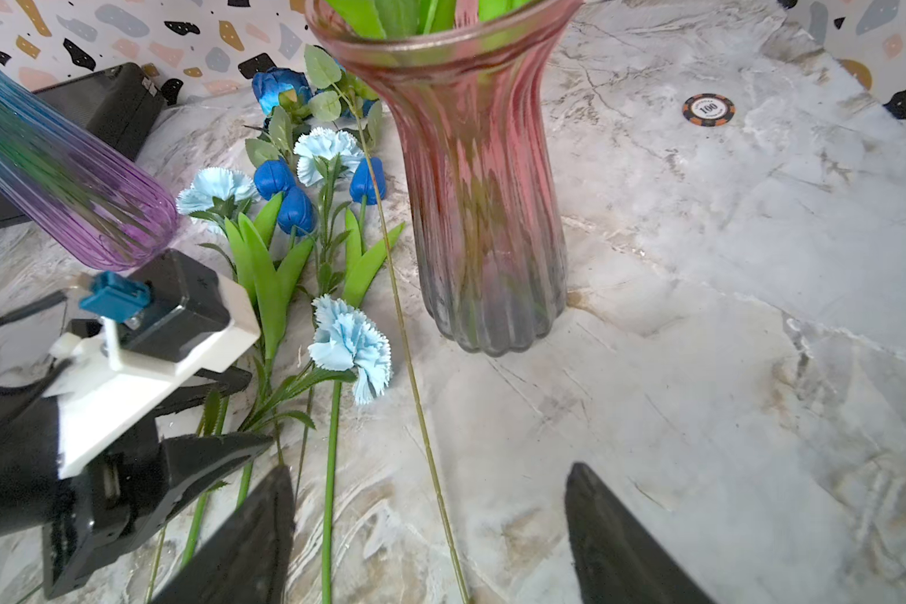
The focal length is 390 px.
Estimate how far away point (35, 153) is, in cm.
32.2
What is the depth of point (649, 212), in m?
0.310
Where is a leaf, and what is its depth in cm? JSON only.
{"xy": [324, 73], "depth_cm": 41.6}
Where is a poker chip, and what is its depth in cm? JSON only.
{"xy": [710, 109], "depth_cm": 34.7}
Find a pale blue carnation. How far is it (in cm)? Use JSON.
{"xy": [351, 346], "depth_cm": 26.0}
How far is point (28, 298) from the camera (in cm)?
42.6
